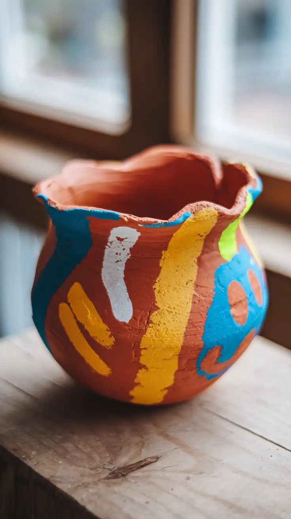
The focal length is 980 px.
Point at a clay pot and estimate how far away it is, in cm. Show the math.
Position in the image: (148, 272)
Endpoints: (131, 401), (165, 146)
Size in the image = sqrt((165 - 131)**2 + (401 - 146)**2) = 257 px
Real size ~ 13.5 cm
Distance = focal length * real size / size in the image = 980 * 13.5 / 257 = 51.5 cm
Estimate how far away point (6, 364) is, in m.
0.607
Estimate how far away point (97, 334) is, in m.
0.505
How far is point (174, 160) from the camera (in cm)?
58.6
